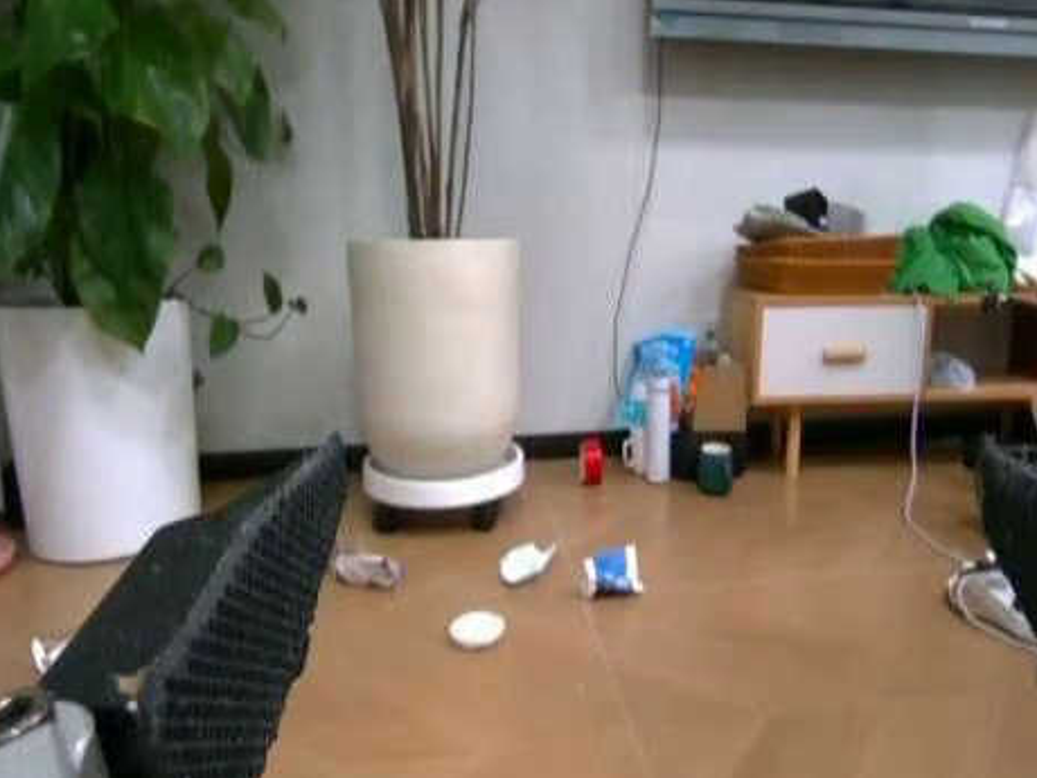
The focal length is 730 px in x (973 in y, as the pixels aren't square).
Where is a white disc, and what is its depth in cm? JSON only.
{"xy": [476, 630], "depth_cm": 122.9}
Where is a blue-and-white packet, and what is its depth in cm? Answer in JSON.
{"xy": [612, 571], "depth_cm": 136.5}
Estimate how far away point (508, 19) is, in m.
1.950
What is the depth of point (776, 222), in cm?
193.1
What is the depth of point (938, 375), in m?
2.028
